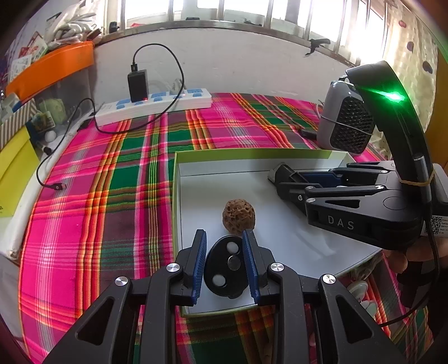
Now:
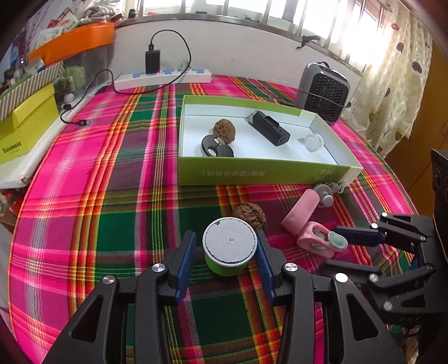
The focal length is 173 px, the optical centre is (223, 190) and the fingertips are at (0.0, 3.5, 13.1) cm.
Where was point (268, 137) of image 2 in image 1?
[295, 205]
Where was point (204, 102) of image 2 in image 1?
[204, 158]
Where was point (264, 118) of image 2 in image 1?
[292, 176]
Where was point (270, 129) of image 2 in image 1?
[300, 195]
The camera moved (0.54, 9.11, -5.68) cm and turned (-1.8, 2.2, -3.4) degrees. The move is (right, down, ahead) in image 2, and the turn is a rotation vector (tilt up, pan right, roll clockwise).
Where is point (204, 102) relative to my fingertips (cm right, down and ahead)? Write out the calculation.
In image 1: (204, 158)
Lens distortion: too large to triangulate
Depth ≈ 23.3 cm
Right of the camera ≈ -2.9 cm
Down from the camera ≈ -13.1 cm
Offset = (right, down, depth) - fingertips = (-2.9, -13.1, 23.3) - (0.0, 3.5, 13.1) = (-2.9, -16.6, 10.2) cm
Between the fingers? no
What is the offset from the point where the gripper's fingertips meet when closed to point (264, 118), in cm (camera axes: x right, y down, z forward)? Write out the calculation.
In image 1: (292, 176)
Lens distortion: too large to triangulate
Depth ≈ 23.4 cm
Right of the camera ≈ 6.0 cm
Down from the camera ≈ -10.6 cm
Offset = (right, down, depth) - fingertips = (6.0, -10.6, 23.4) - (0.0, 3.5, 13.1) = (6.0, -14.1, 10.3) cm
Between the fingers? no
